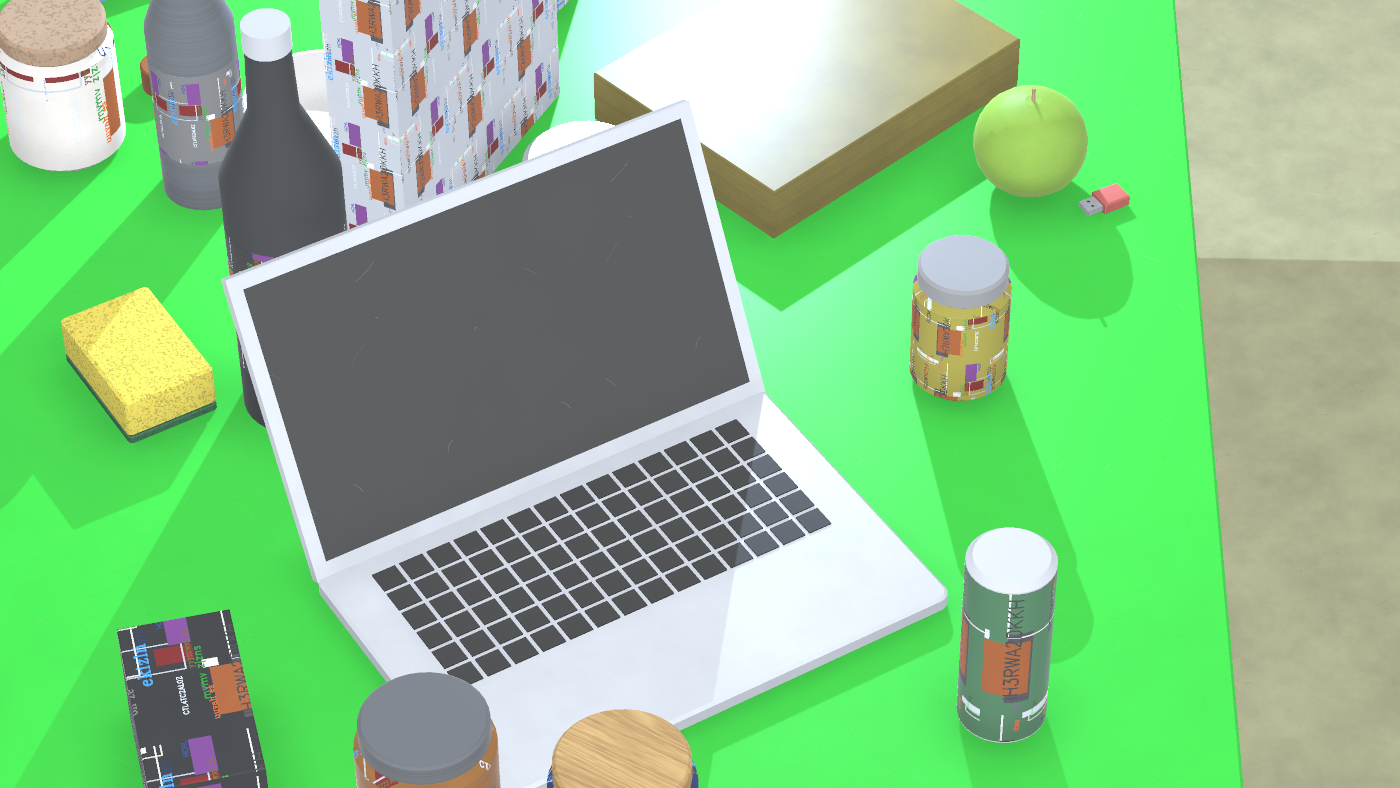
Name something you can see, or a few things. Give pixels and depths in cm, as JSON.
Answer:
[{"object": "jar", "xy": [960, 318], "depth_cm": 248.0}, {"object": "plug", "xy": [1105, 200], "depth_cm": 266.8}]

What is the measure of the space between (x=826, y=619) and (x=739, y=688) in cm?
7.7

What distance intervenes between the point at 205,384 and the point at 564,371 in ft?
0.783

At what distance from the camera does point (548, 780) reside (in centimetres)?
216.4

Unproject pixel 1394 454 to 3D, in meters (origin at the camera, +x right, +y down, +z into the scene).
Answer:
(0.648, 0.056, 3.670)

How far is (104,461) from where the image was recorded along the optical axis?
8.200ft

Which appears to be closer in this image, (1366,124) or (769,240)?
(769,240)

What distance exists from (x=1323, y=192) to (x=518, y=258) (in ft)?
5.560

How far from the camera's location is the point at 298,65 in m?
2.761

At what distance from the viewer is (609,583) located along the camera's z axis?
239.9 cm

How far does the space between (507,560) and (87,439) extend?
300 millimetres

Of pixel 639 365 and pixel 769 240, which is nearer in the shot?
pixel 639 365

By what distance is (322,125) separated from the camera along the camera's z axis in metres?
2.740

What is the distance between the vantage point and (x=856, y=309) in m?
2.602

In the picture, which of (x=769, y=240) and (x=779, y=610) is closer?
(x=779, y=610)

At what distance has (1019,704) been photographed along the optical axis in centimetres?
229.3

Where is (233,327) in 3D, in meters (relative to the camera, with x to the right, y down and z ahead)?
(-0.307, -0.044, 2.592)

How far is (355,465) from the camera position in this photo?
240.1cm
